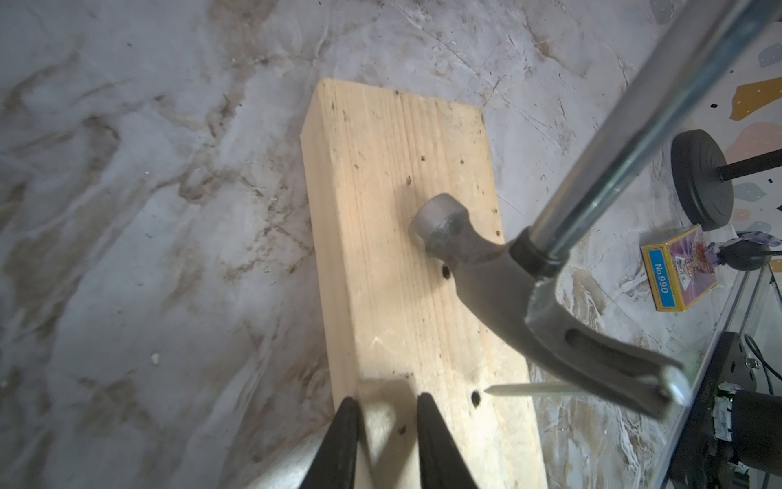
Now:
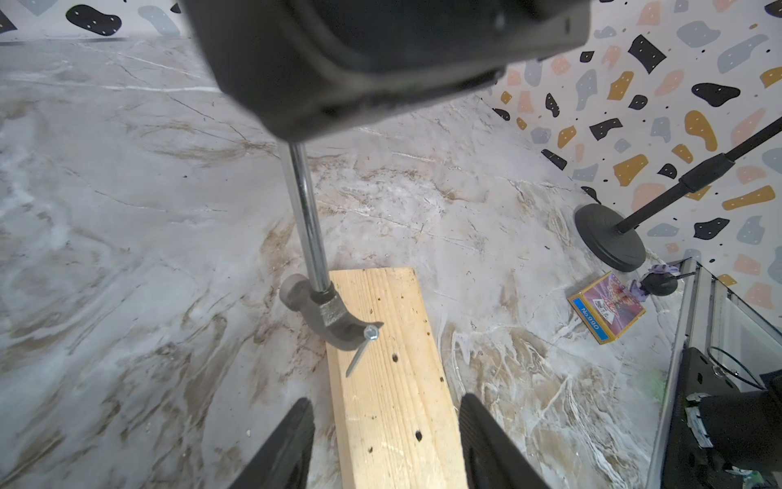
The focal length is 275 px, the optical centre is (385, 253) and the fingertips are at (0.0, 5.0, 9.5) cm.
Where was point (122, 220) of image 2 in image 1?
out of view
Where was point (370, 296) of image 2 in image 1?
[408, 150]
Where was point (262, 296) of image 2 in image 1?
[204, 111]
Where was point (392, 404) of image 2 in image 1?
[439, 350]
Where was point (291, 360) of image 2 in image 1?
[252, 245]
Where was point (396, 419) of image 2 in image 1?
[445, 375]
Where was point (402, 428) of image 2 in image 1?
[451, 388]
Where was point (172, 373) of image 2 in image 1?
out of view
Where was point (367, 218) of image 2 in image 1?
[417, 32]
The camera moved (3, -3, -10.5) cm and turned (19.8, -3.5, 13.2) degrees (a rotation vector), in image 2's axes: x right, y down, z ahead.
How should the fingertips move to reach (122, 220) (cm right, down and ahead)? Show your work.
Match in image 1: out of view, so can't triangulate
Depth ≈ 23.0 cm
Right of the camera ≈ -22.1 cm
Down from the camera ≈ -2.6 cm
Offset = (right, down, depth) - fingertips = (-22.1, -2.6, 23.0) - (0.0, 5.0, 9.5) = (-22.1, -7.6, 13.5) cm
Between the fingers? no
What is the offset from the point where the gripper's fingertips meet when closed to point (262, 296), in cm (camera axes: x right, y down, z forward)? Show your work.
Match in image 1: (204, 111)
Lens distortion: small, but non-square pixels can throw off triangulation
Depth ≈ 23.4 cm
Right of the camera ≈ -10.5 cm
Down from the camera ≈ 3.4 cm
Offset = (right, down, depth) - fingertips = (-10.5, 3.4, 23.4) - (0.0, 5.0, 9.5) = (-10.5, -1.6, 13.9) cm
Between the fingers? no
